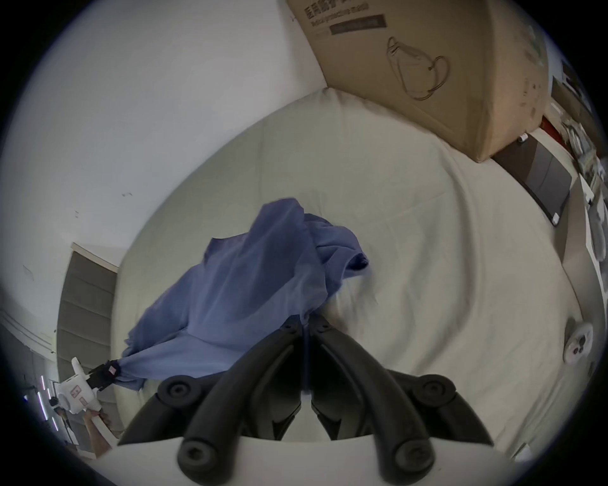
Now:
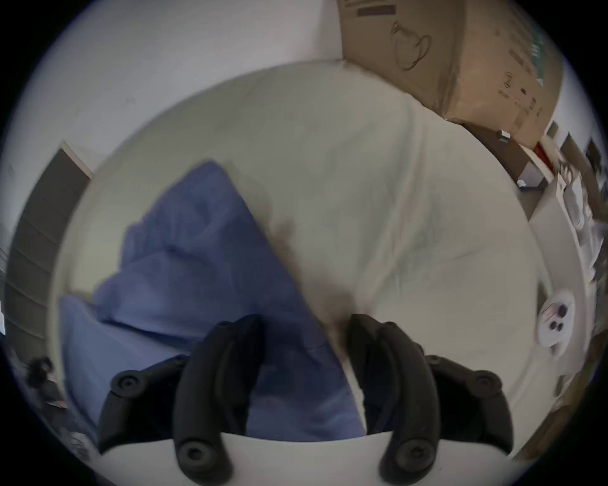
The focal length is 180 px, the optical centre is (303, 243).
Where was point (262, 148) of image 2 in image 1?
hidden
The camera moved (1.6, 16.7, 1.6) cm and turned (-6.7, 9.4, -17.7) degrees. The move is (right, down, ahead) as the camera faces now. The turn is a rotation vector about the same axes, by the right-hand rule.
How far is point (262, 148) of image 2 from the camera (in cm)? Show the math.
Same point in image 1: hidden, so can't triangulate
Depth by eye ≈ 16.2 cm
